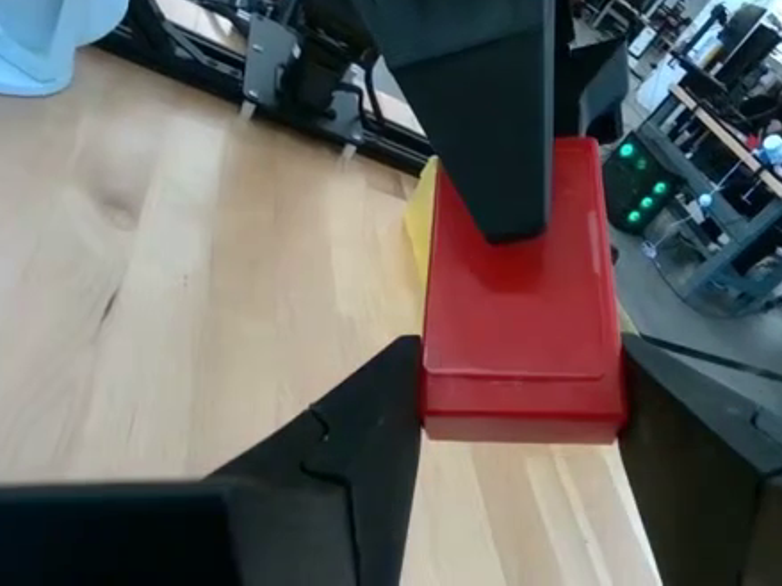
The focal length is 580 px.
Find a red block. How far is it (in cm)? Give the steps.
Location: (524, 383)
Opposite edges: (428, 291), (613, 291)
Size in pixels = 613 − 428 = 185 px
Real size ≈ 3.3 cm
Distance from the camera = focal length × real size / size in pixels = 580 × 3.3 / 185 = 10.3 cm
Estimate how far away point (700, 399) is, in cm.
7.7
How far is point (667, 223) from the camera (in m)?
3.760
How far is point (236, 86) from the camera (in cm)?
55.3
